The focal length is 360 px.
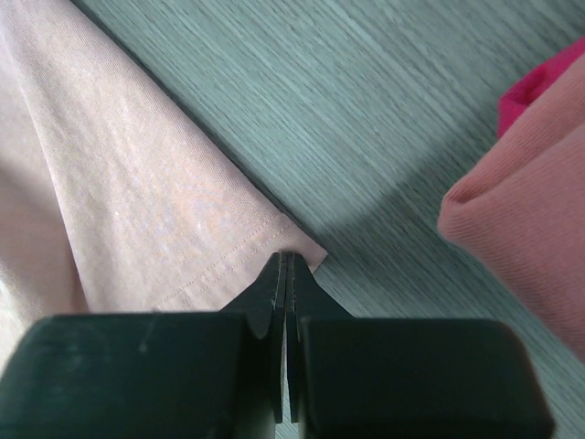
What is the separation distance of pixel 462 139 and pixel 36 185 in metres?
0.212

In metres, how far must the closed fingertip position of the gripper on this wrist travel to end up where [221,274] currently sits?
0.039

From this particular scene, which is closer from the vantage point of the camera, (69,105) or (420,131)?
(420,131)

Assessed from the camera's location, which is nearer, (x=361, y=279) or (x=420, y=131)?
(x=420, y=131)

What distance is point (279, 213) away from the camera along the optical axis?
0.155 metres

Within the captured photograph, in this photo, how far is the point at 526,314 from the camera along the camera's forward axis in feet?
0.431

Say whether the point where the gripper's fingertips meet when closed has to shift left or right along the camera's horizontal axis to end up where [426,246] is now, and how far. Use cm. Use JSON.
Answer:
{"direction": "right", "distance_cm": 5.4}

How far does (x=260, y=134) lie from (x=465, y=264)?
0.312 feet

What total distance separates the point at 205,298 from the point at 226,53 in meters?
0.113

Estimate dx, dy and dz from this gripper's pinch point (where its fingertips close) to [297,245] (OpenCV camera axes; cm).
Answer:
(0.4, -0.7, 0.5)

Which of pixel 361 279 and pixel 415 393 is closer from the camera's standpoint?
pixel 415 393

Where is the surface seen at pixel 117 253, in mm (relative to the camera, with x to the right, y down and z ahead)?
(-92, 18, 186)

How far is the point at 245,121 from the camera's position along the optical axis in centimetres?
14.9

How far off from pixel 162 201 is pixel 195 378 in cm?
15.0

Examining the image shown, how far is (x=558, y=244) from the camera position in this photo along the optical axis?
62 mm

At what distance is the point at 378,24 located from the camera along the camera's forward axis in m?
0.122

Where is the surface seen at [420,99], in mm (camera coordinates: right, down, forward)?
(44, -42, 124)

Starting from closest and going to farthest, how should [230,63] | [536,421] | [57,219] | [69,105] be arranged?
[536,421]
[230,63]
[69,105]
[57,219]

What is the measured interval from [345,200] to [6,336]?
0.621ft

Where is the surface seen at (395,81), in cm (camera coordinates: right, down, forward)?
(3.6, -4.8, 12.5)

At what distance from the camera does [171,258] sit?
0.177 metres

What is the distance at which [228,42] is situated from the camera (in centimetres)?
14.3

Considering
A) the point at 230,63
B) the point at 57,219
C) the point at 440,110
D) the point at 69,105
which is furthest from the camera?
the point at 57,219

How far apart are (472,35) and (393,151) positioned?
0.044m

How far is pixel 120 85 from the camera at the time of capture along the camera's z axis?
158 mm

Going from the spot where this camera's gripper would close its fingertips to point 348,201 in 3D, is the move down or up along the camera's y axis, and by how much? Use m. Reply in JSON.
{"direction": "up", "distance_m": 0.025}

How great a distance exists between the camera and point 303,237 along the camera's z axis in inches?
6.05
